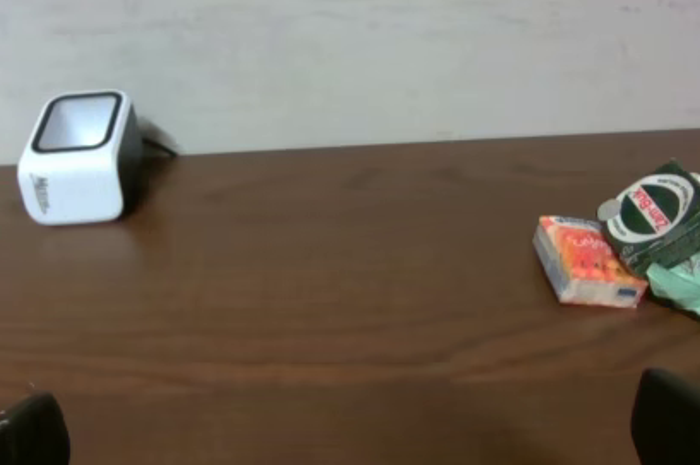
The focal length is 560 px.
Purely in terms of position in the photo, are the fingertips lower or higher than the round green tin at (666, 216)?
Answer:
lower
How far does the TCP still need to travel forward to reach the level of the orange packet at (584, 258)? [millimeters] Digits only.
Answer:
251
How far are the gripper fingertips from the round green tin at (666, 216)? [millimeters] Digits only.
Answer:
327
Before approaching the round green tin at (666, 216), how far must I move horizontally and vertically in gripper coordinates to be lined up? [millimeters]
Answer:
205 to the right / 64 down
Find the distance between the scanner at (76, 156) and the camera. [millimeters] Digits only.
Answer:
467
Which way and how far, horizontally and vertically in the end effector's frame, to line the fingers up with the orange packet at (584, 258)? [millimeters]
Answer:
161 to the right / 96 down
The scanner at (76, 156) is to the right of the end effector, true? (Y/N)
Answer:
N
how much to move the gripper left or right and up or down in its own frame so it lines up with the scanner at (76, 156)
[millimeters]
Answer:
221 to the left / 66 down
